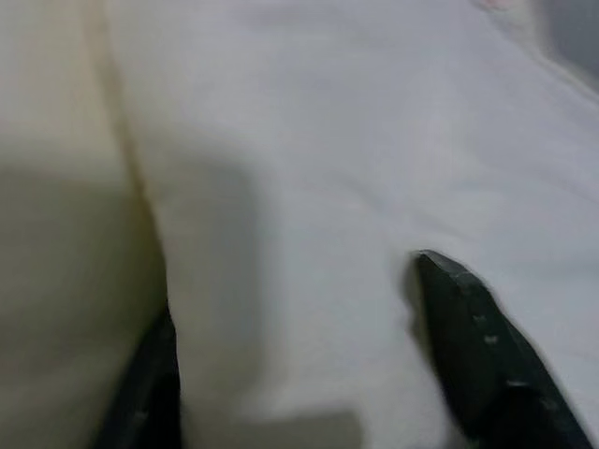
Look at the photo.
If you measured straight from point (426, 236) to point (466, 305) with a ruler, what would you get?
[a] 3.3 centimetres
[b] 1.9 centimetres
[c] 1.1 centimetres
[a] 3.3 centimetres

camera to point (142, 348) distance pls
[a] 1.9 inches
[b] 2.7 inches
[b] 2.7 inches

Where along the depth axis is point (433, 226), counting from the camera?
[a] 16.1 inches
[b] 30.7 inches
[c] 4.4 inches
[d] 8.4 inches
[c] 4.4 inches

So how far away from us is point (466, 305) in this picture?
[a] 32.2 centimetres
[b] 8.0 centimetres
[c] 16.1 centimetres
[b] 8.0 centimetres

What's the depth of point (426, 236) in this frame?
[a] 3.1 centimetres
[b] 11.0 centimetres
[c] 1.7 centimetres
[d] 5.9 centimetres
[b] 11.0 centimetres

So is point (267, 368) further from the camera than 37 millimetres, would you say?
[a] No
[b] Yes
[b] Yes

